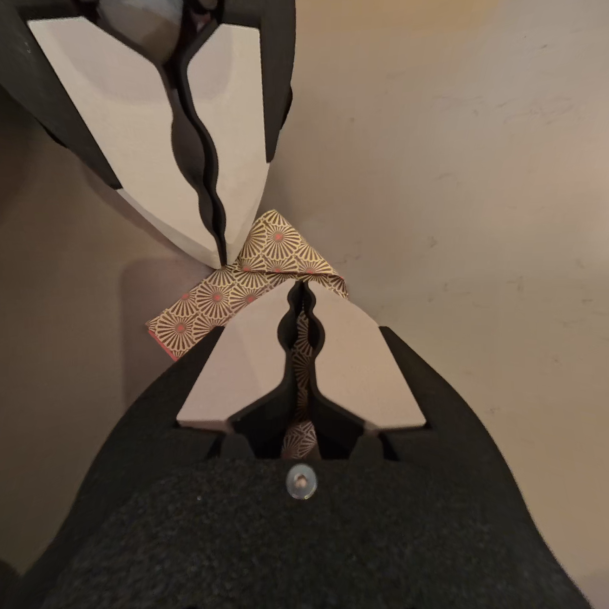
Query: What's the depth of the plain cream tabletop at pixel (461, 165) in this frame in cm? Roughly is fine.
Result: About 16 cm.
Query: What depth would a depth sensor at the camera report for pixel (250, 213) in cm? Roughly is fine.
Result: About 12 cm.
Query: Say how far the plain cream tabletop at pixel (461, 165) is from pixel (513, 469). [cm] Roughly is fine.
Result: About 18 cm.
Query: What depth would a depth sensor at the camera report for pixel (602, 135) in cm? Roughly is fine.
Result: About 17 cm.
Query: What's the depth of pixel (513, 469) in this frame in cm? Roughly is fine.
Result: About 14 cm.
Query: From the camera's point of view, is pixel (565, 506) or pixel (544, 174) farther away?
Result: Pixel (544, 174).
Query: I need to know which is nearer the camera, pixel (232, 389) or pixel (501, 289).
Result: Pixel (232, 389).
